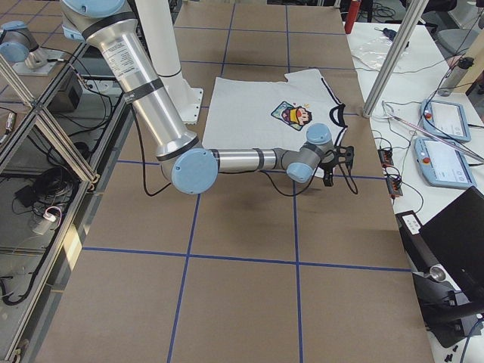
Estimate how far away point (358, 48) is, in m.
2.000
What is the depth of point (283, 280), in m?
0.971
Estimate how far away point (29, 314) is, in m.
1.592
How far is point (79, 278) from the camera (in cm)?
97.6
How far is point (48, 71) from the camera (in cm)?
168.4
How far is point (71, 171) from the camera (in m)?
2.008
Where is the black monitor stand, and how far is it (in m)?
(447, 312), 0.909 m
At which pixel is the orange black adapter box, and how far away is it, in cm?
(385, 155), 138.4 cm
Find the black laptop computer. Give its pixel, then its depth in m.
(453, 238), 0.882 m
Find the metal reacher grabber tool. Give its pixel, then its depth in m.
(388, 110), 1.621 m
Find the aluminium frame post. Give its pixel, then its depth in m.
(411, 15), 1.028 m
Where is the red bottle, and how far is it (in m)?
(352, 12), 2.002 m
